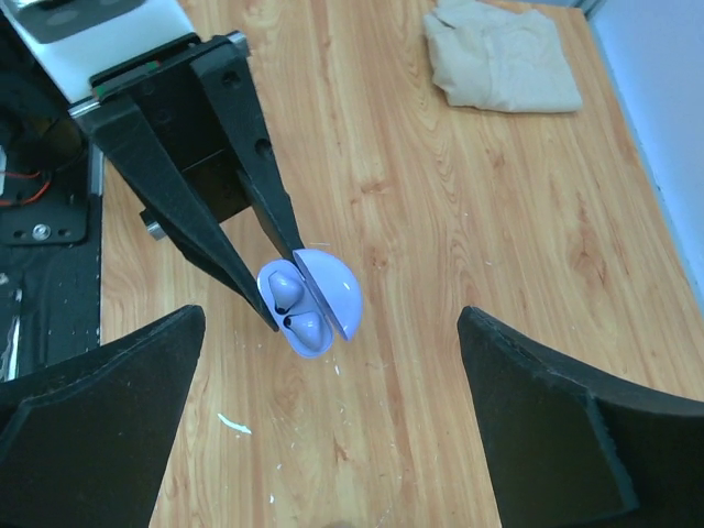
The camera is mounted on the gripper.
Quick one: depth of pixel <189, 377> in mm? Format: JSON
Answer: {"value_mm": 139}
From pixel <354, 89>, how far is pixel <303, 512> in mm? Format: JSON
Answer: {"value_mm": 470}
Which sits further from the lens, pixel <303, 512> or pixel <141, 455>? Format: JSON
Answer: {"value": "pixel <303, 512>"}
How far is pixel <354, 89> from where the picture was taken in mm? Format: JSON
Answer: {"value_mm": 538}
